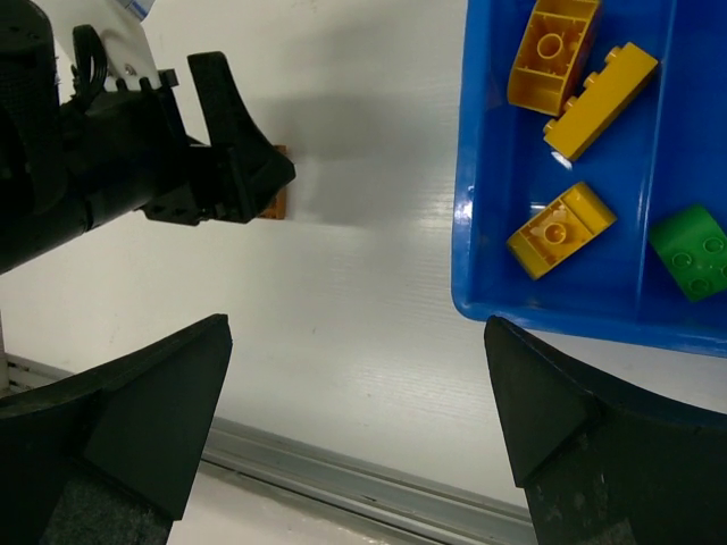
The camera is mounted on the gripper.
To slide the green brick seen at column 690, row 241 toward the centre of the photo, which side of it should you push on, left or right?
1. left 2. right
2
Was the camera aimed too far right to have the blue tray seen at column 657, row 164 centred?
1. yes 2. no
2
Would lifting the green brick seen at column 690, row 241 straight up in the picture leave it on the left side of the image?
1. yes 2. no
2
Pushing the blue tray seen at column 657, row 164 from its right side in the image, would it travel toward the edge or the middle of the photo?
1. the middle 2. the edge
1
